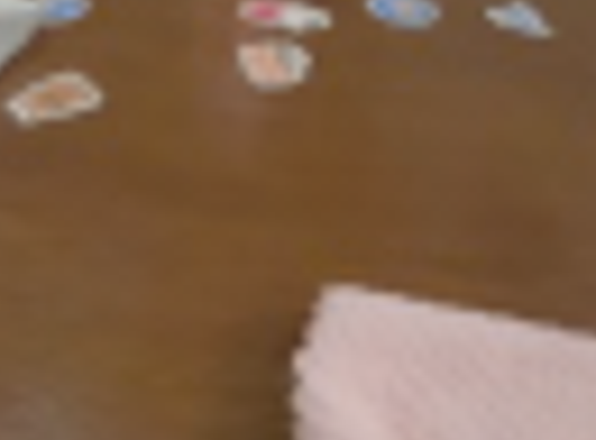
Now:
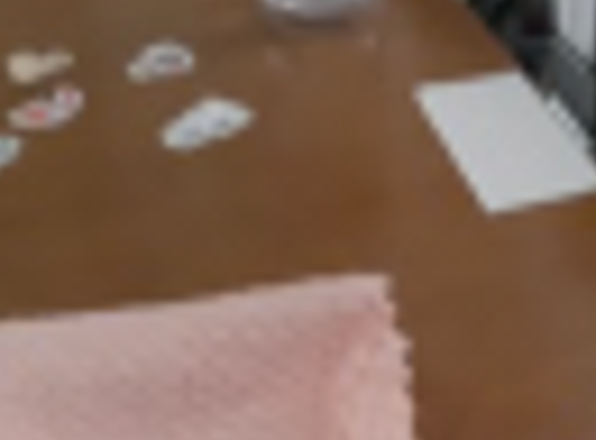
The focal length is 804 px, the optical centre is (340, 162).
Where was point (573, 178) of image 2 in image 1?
out of view
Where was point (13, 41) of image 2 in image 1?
out of view
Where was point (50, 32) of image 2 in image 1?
out of view
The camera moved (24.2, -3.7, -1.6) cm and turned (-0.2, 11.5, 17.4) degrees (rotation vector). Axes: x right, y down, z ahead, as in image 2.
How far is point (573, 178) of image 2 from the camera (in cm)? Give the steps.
Same point in image 1: out of view, so can't triangulate
Depth by eye ≈ 34.0 cm
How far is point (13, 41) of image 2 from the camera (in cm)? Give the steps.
Same point in image 1: out of view, so can't triangulate
Depth by eye ≈ 48.0 cm
